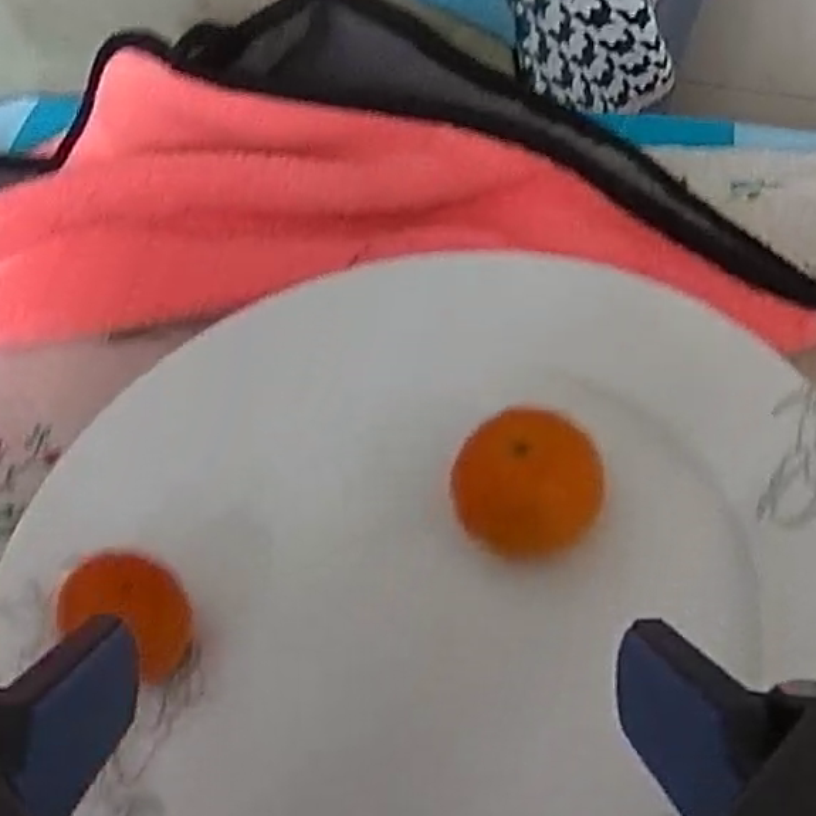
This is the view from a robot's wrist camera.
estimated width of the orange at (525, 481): 33mm
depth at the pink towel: 304mm
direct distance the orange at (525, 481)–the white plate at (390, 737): 61mm
